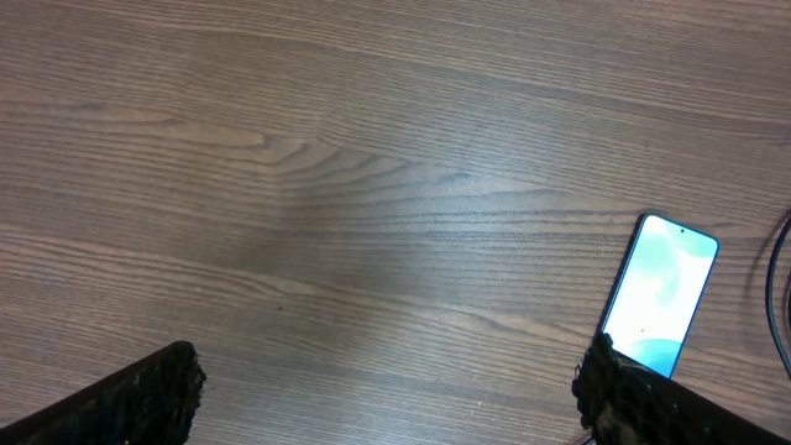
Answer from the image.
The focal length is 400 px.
left/right distance from the fingertips to the phone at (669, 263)
Roughly is fine.
Right 10 inches
Can you tell how far the phone is from the camera? Roughly is fine.
14 inches
